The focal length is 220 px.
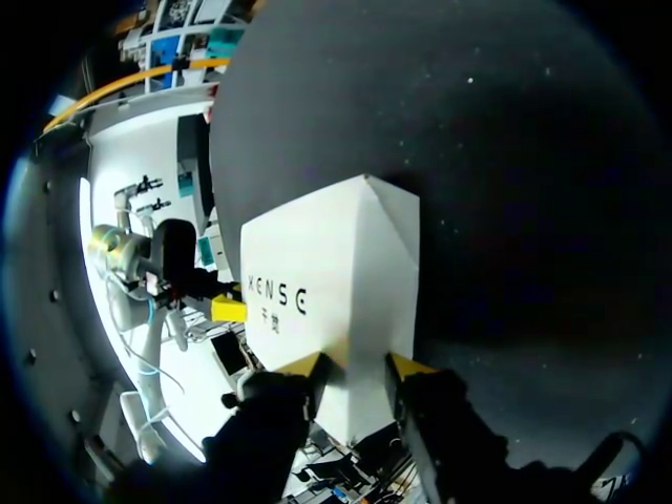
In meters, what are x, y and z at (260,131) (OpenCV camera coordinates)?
(-0.121, -0.185, 0.236)

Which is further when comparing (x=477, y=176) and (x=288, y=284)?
(x=288, y=284)

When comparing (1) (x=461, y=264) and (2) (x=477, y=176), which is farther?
(1) (x=461, y=264)

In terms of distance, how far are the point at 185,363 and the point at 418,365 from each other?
11.382ft

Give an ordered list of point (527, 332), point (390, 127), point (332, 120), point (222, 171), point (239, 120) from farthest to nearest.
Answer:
point (222, 171), point (239, 120), point (332, 120), point (390, 127), point (527, 332)

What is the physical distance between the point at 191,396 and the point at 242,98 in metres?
3.689

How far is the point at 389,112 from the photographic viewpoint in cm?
10.8

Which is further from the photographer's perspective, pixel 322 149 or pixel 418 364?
pixel 322 149

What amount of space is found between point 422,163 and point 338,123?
7.8 cm

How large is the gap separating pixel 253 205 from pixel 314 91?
21.7 centimetres

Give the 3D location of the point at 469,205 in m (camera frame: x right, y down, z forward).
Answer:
(0.059, -0.032, 0.095)

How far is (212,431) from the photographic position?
2.364 m

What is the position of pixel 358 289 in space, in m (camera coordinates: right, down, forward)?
(0.003, 0.009, 0.094)

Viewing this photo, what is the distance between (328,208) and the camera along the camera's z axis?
0.104 meters

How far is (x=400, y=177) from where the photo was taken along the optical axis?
12.0 cm

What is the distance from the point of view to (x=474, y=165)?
0.086 meters

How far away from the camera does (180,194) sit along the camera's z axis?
1564mm

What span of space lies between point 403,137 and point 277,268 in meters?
0.116

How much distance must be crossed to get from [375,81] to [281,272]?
0.469 ft

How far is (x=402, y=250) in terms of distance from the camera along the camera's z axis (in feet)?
0.343

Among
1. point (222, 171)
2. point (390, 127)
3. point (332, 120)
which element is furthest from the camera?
point (222, 171)

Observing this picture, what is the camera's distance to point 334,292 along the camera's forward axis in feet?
0.328

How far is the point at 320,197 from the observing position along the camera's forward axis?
108 millimetres
